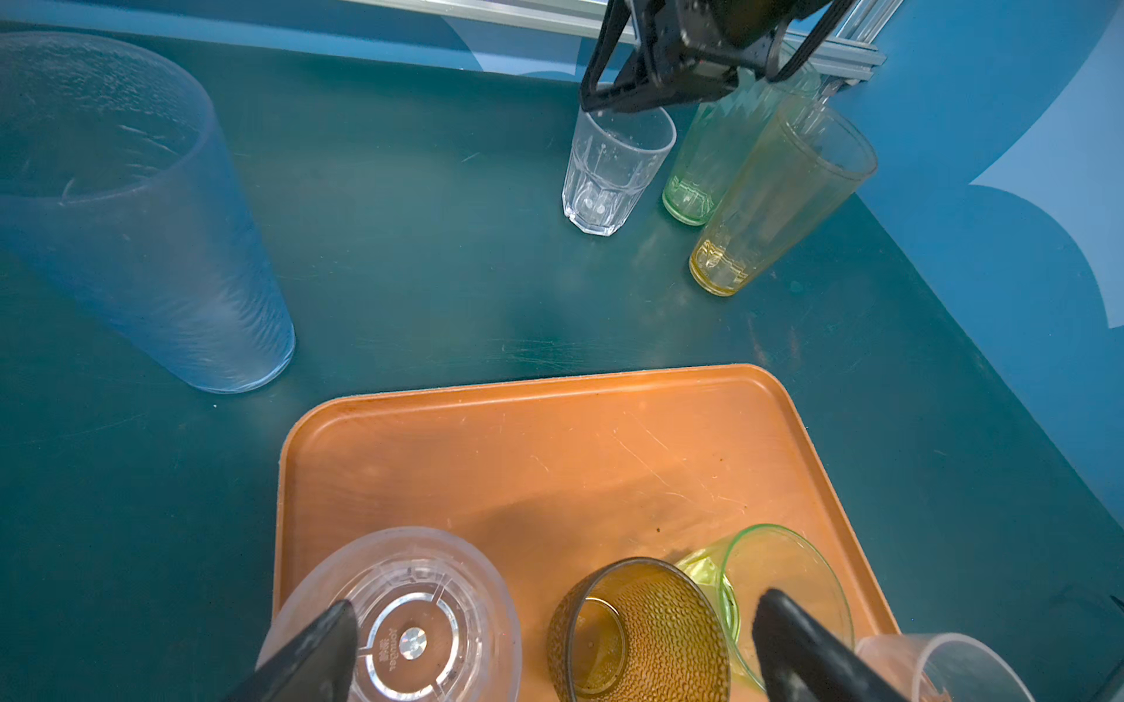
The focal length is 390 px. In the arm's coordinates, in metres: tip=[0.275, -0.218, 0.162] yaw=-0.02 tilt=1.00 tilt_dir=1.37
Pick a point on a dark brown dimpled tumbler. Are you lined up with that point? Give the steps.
Dark brown dimpled tumbler: pixel (634, 635)
Going straight down, the gripper lands at: (505, 618)
Error right in the image ≈ 0.086 m
Error up in the image ≈ -0.007 m
Image right, in the arm's axes = (cos(yaw), sin(yaw)) = (cos(-0.02), sin(-0.02)) = (1.000, -0.020)
Image up, in the arm's axes = (-sin(yaw), cos(yaw)) = (0.020, 1.000)
Move = error right × image right + error up × image up = 0.086 × (1.000, -0.020) + (-0.007) × (0.020, 1.000) = (0.086, -0.009) m
Target = tip + move = (0.275, -0.218) + (0.086, -0.009) = (0.361, -0.227) m
Length of the move = √(0.086² + (-0.009)²) = 0.086 m
Lined up (within 0.02 m)? 0.086 ≥ 0.02, so no
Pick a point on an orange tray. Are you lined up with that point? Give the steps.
Orange tray: pixel (575, 474)
Going straight down, the gripper lands at: (505, 618)
Error right in the image ≈ 0.059 m
Error up in the image ≈ 0.080 m
Image right, in the arm's axes = (cos(yaw), sin(yaw)) = (cos(-0.02), sin(-0.02)) = (1.000, -0.020)
Image up, in the arm's axes = (-sin(yaw), cos(yaw)) = (0.020, 1.000)
Move = error right × image right + error up × image up = 0.059 × (1.000, -0.020) + 0.080 × (0.020, 1.000) = (0.061, 0.079) m
Target = tip + move = (0.275, -0.218) + (0.061, 0.079) = (0.336, -0.139) m
Length of the move = √(0.061² + 0.079²) = 0.100 m
Lined up (within 0.02 m)? 0.100 ≥ 0.02, so no
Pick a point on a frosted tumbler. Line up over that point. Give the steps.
Frosted tumbler: pixel (630, 167)
Going straight down, the gripper lands at: (505, 618)
Error right in the image ≈ 0.087 m
Error up in the image ≈ 0.298 m
Image right, in the arm's axes = (cos(yaw), sin(yaw)) = (cos(-0.02), sin(-0.02)) = (1.000, -0.020)
Image up, in the arm's axes = (-sin(yaw), cos(yaw)) = (0.020, 1.000)
Move = error right × image right + error up × image up = 0.087 × (1.000, -0.020) + 0.298 × (0.020, 1.000) = (0.093, 0.296) m
Target = tip + move = (0.275, -0.218) + (0.093, 0.296) = (0.368, 0.078) m
Length of the move = √(0.093² + 0.296²) = 0.310 m
Lined up already (within 0.02 m)? 0.310 ≥ 0.02, so no
